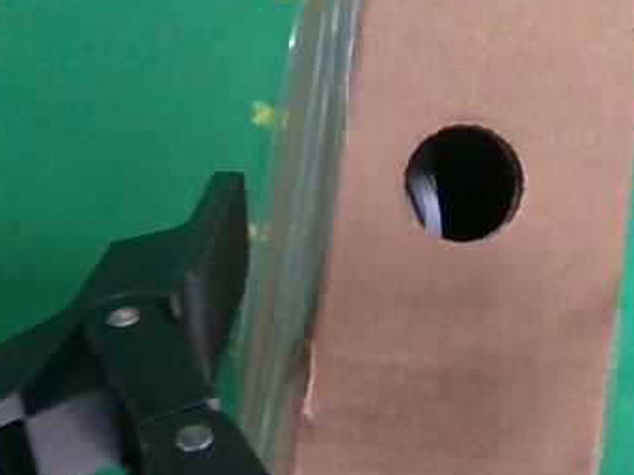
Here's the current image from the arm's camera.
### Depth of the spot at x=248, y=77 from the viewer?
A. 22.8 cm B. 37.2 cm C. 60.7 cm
B. 37.2 cm

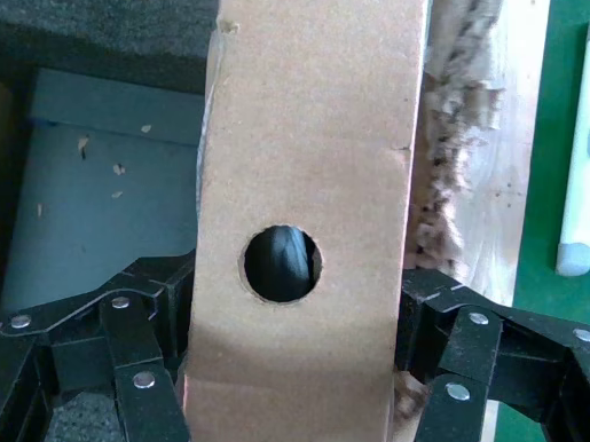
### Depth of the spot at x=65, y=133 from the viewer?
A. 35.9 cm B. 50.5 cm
A. 35.9 cm

